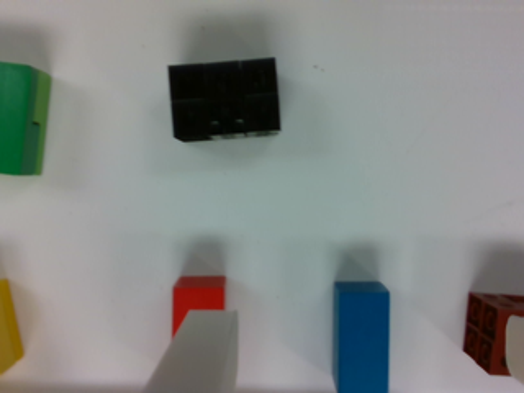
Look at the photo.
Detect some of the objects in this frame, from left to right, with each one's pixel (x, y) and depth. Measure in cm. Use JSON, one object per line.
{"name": "yellow block", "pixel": [10, 339], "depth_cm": 28.6}
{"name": "green block", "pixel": [25, 90], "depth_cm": 26.6}
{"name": "red block", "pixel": [189, 292], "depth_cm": 26.6}
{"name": "black block", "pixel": [213, 100], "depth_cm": 25.8}
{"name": "blue block", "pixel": [361, 308], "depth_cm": 26.5}
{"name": "red block", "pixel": [487, 315], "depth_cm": 27.4}

